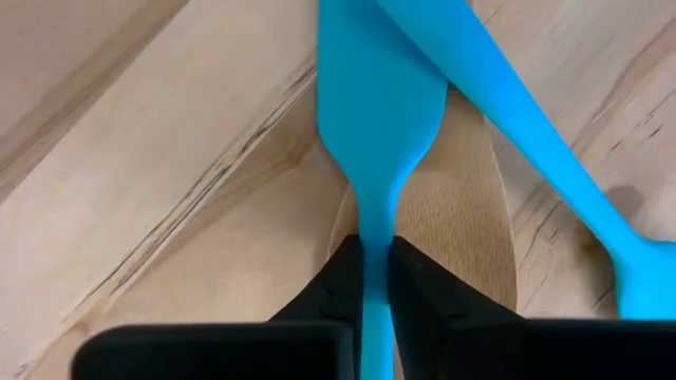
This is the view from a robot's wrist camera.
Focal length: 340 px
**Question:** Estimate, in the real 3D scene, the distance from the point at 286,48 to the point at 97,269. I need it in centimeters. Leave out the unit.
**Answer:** 7.9

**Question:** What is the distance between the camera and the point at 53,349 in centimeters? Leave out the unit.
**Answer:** 9.2

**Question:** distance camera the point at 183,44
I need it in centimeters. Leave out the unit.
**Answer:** 8.9

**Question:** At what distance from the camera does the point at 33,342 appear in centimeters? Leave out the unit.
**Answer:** 9.2

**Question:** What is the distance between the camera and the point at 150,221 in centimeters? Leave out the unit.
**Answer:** 9.2

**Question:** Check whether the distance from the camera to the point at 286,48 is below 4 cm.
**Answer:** no

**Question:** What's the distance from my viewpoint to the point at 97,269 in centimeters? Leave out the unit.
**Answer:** 9.2

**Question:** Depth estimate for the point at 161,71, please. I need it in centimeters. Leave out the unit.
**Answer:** 8.9

